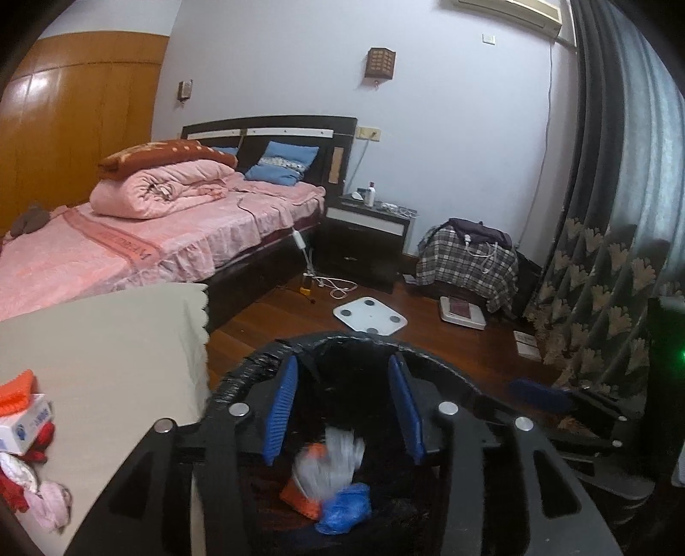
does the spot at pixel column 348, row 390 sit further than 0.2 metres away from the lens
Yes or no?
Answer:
Yes.
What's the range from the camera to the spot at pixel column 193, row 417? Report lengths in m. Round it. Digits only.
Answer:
0.22
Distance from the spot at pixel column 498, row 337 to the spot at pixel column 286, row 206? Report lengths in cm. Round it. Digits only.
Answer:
139
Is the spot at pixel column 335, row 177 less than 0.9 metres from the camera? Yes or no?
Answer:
No.
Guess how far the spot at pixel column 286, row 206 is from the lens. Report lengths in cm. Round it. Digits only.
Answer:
134
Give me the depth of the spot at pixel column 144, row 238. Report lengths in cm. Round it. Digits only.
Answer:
72
